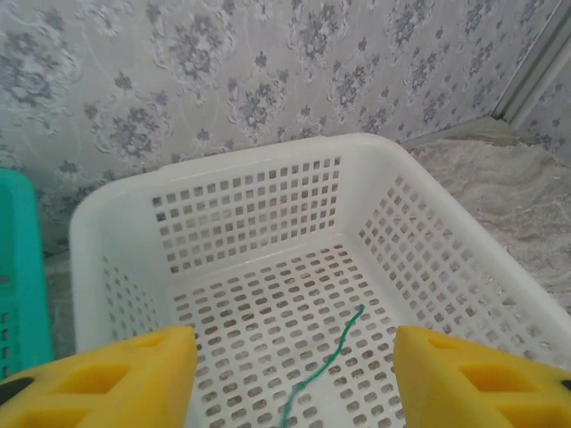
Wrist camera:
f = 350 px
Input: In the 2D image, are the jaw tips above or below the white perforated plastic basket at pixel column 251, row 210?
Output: below
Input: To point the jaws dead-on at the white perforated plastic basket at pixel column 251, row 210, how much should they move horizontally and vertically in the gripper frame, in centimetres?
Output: left by 3.7 cm; down by 5.6 cm
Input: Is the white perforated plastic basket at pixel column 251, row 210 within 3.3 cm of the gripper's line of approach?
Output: no
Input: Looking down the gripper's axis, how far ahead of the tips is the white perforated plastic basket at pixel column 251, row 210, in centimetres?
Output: 20.5 cm
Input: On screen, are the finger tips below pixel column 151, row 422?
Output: no
